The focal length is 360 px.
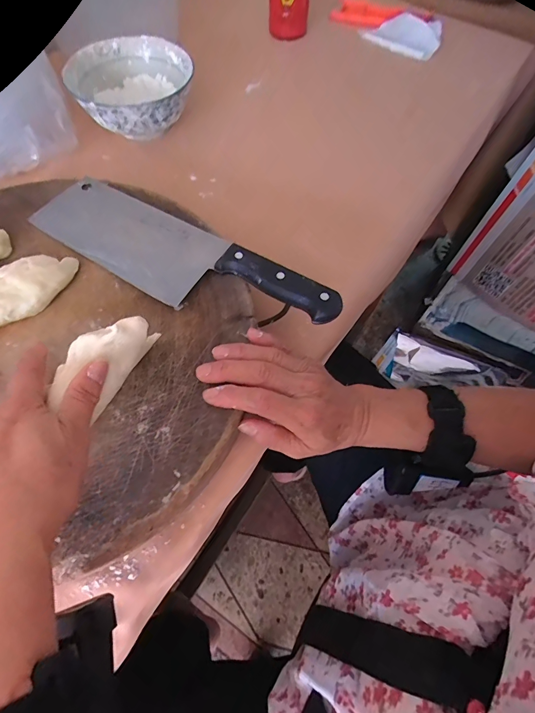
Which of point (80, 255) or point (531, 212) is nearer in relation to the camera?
point (80, 255)

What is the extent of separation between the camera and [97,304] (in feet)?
1.000

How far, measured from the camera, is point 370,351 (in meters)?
1.210

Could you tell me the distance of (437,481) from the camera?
1.091 ft

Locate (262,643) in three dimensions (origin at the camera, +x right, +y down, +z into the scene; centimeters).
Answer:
(-1.1, 64.1, 80.5)

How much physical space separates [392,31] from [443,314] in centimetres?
65.3

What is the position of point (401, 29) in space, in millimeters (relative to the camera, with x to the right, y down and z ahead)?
(228, -555, 610)

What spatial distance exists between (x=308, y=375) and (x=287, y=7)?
2.028 feet

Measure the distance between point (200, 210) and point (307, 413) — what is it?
0.917 ft

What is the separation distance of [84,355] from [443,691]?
290 millimetres

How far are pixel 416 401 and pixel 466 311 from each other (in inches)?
30.76

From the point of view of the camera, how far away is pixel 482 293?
84.6cm

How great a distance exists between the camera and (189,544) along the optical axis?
266 mm

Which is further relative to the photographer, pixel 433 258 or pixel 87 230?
pixel 433 258

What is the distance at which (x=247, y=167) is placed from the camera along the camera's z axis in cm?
42.7

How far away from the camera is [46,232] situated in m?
0.332

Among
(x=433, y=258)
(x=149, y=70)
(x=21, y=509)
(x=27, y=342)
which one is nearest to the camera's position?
(x=21, y=509)

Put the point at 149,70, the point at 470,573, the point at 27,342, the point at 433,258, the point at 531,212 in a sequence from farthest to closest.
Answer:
the point at 433,258 → the point at 531,212 → the point at 149,70 → the point at 27,342 → the point at 470,573

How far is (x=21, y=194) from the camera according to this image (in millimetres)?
362

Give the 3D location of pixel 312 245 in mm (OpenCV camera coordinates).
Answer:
(53, -131, 423)

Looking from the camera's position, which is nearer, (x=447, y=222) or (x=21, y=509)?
(x=21, y=509)

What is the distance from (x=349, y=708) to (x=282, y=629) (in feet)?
2.326

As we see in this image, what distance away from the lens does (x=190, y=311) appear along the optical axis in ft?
0.999
